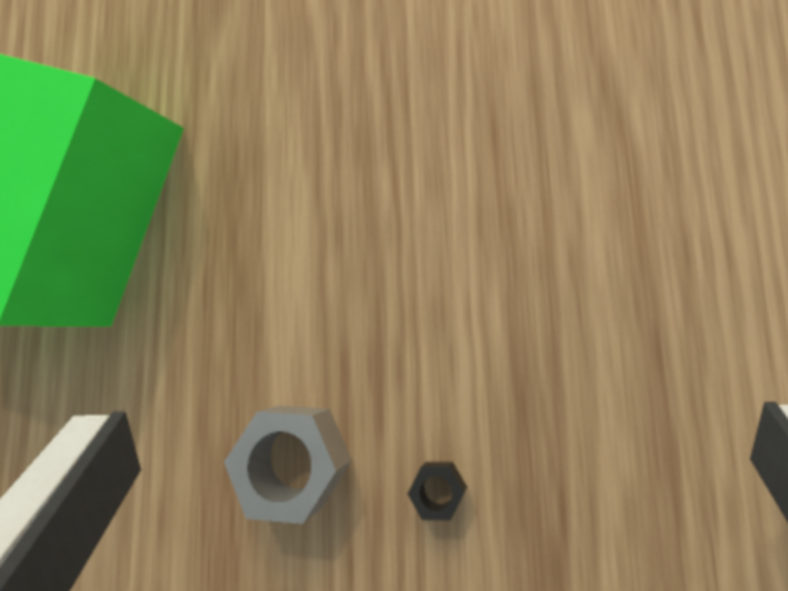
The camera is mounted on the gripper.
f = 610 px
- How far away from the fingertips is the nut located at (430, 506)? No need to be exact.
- It measures 0.03 m.
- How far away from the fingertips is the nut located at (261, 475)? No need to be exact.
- It measures 0.05 m.
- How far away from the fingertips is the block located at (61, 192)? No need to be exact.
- It measures 0.08 m.
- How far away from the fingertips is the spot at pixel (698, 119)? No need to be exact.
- It measures 0.08 m.
